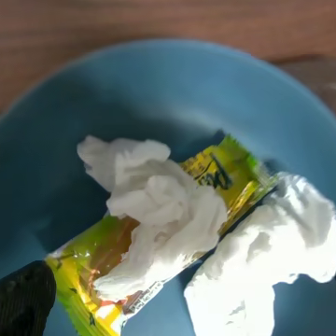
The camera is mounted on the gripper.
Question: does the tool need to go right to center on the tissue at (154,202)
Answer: no

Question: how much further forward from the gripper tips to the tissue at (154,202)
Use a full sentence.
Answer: Along the gripper's pointing direction, the tissue at (154,202) lies ahead of the fingertips by 1.9 inches.

